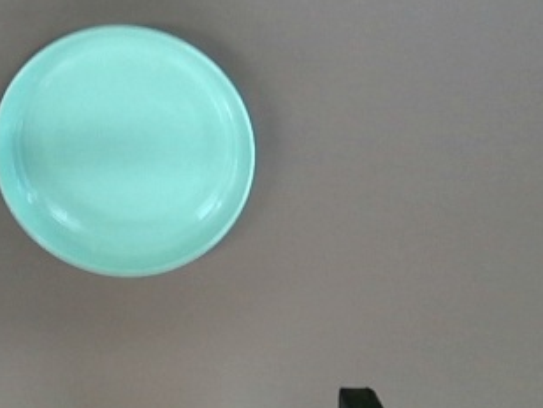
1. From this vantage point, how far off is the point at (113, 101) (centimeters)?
50.6 cm.
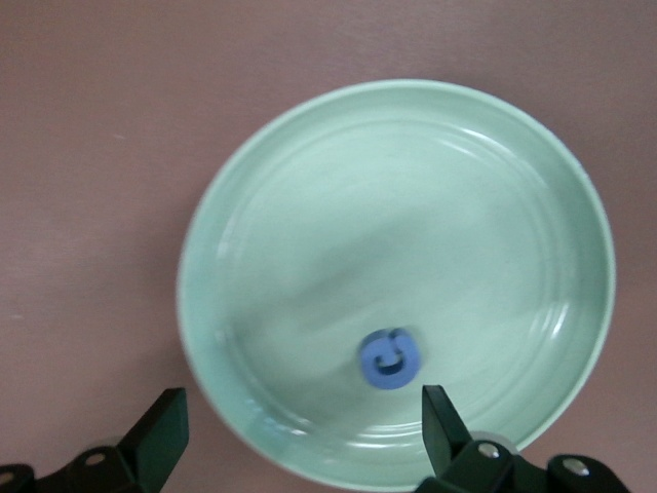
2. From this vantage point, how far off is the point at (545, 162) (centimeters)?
17.2 cm.
